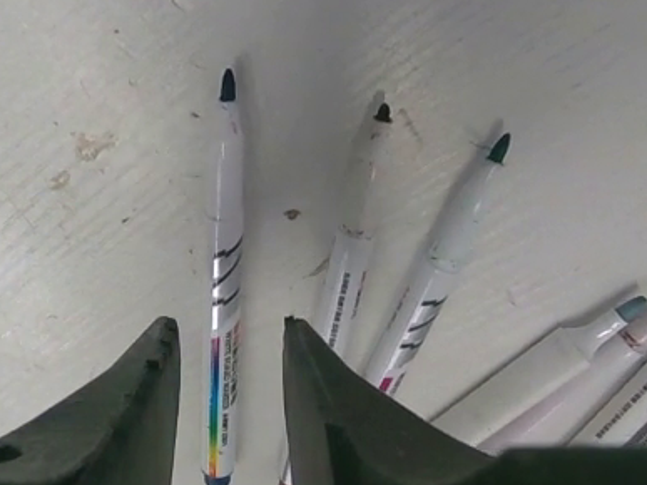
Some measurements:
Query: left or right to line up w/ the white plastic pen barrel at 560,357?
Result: right
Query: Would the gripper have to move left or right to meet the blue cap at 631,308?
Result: right
